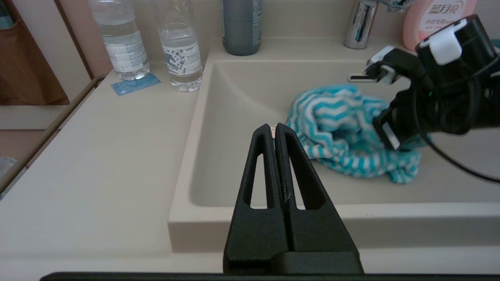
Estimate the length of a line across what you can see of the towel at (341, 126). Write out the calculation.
True span ≈ 20.5 cm
Opposite edges: (292, 103), (418, 164)
Apparent span = √((418 - 292)² + (164 - 103)²) = 140 px
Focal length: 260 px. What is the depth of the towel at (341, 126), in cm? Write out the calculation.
Distance from the camera = focal length × true span / apparent span = 260 × 20.5 / 140 = 38.1 cm
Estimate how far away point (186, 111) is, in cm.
43.0
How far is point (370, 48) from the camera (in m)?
0.504
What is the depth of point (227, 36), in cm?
45.9
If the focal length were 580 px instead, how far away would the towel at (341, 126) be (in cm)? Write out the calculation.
Distance from the camera = focal length × true span / apparent span = 580 × 20.5 / 140 = 84.9 cm
